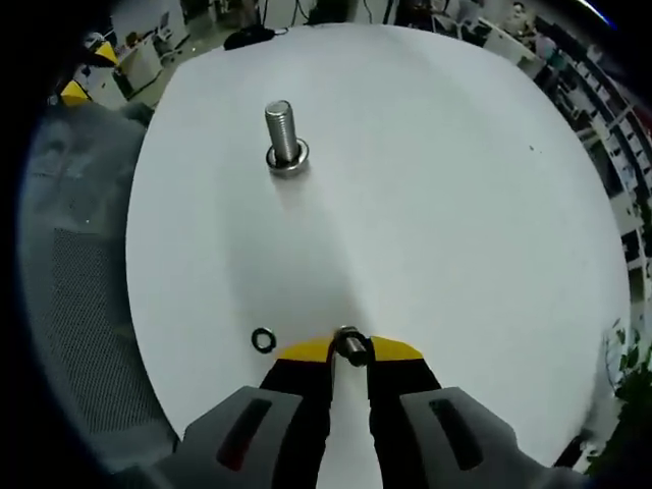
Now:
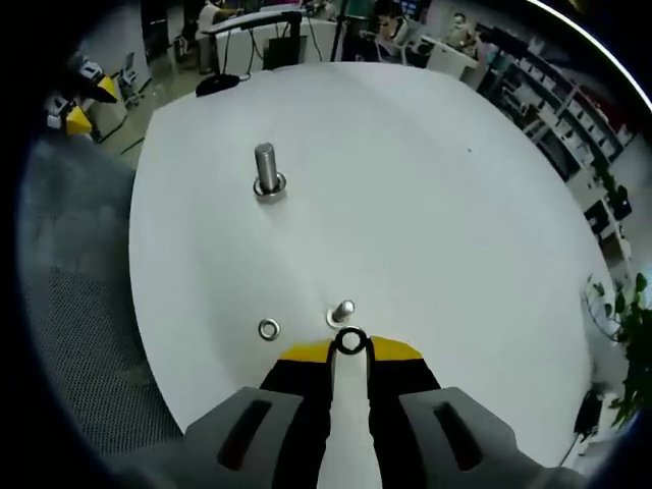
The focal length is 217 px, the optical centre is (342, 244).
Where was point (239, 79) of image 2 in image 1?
[275, 34]
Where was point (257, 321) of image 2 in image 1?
[250, 329]
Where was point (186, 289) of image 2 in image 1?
[179, 274]
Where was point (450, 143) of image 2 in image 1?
[510, 134]
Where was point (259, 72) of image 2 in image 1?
[298, 27]
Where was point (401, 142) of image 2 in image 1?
[457, 121]
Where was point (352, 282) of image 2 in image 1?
[374, 296]
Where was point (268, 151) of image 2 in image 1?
[284, 112]
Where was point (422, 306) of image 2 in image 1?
[450, 334]
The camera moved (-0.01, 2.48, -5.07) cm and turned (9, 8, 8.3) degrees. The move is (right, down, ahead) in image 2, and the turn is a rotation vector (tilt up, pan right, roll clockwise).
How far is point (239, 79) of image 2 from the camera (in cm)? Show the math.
Same point in image 1: (275, 34)
Lens distortion: too large to triangulate
Depth by eye ~ 36.9 cm
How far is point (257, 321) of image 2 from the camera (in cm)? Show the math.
Same point in image 1: (250, 329)
Lens distortion: too large to triangulate
Depth by eye ~ 17.4 cm
